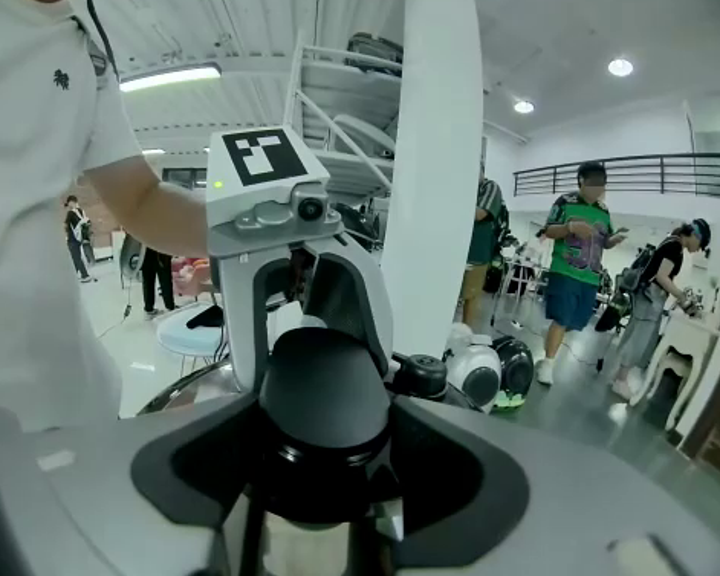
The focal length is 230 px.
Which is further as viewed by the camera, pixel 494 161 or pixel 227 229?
pixel 494 161

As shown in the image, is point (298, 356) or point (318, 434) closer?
point (318, 434)

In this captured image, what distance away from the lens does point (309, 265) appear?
184mm

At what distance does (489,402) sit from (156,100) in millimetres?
5028

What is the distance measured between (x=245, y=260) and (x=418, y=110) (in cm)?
87.9

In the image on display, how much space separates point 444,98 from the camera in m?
0.68

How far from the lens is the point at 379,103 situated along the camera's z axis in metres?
1.08

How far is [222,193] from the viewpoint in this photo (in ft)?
0.41

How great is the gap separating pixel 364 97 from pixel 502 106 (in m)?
6.47

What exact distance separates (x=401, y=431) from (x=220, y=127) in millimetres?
5163

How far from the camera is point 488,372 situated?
3.100 ft

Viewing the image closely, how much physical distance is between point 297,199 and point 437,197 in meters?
0.74

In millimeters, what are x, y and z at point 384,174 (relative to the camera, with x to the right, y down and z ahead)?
(117, -502, 973)

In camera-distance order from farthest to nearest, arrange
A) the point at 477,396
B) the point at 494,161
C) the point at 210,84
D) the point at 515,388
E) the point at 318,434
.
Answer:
the point at 494,161
the point at 210,84
the point at 515,388
the point at 477,396
the point at 318,434

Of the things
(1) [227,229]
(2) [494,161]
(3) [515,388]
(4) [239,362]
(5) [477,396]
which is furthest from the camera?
(2) [494,161]

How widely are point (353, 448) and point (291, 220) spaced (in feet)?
0.46

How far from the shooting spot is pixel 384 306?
163mm

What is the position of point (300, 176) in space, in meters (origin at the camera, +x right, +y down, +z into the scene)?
(-0.042, -0.082, 0.155)

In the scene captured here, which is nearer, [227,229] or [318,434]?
[318,434]

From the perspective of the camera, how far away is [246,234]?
14.5 centimetres

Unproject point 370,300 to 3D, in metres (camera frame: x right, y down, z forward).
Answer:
(0.007, 0.008, 0.160)

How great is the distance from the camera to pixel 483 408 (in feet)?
3.12

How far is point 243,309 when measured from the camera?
123 mm
